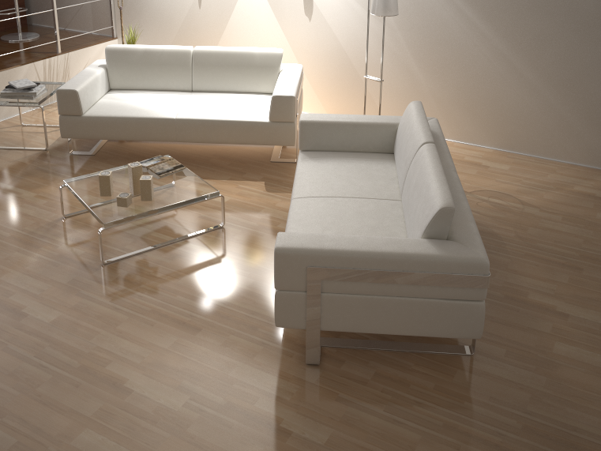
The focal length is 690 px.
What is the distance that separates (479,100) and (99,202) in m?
3.03

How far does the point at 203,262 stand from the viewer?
13.0 ft

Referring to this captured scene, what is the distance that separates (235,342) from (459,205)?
123cm

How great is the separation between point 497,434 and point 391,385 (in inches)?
18.2

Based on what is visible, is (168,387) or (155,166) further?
(155,166)

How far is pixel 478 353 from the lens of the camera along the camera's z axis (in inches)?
131

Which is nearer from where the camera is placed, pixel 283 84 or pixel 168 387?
pixel 168 387

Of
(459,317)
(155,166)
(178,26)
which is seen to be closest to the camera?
(459,317)

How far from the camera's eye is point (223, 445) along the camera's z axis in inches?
111

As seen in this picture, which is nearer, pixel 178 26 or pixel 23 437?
pixel 23 437

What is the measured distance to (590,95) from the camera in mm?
4986

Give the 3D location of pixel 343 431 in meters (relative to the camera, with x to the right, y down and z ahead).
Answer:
(0.17, 0.79, 2.90)

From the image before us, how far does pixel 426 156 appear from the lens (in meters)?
3.47

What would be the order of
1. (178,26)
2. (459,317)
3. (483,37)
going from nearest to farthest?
(459,317) < (483,37) < (178,26)

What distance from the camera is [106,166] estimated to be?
513 centimetres

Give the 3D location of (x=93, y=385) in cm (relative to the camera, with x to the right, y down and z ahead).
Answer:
(-89, 67, 309)

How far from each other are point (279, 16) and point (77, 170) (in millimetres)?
2220

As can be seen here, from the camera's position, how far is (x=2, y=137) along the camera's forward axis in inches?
221

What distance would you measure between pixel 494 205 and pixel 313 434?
234 cm

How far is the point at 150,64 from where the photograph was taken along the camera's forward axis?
5.43 m

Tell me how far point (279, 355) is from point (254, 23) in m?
3.69

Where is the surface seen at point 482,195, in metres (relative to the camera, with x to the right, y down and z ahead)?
(1.24, -0.21, 4.77)

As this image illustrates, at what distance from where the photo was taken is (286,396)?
306 centimetres
